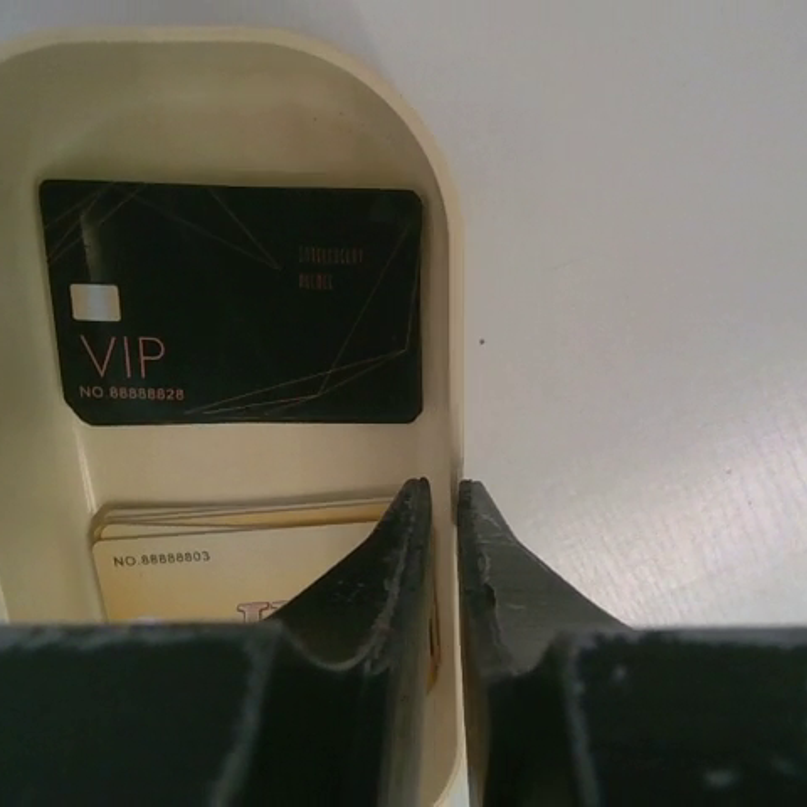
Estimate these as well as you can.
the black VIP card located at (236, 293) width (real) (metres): 0.06
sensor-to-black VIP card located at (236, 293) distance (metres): 0.17
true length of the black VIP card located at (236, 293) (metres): 0.08
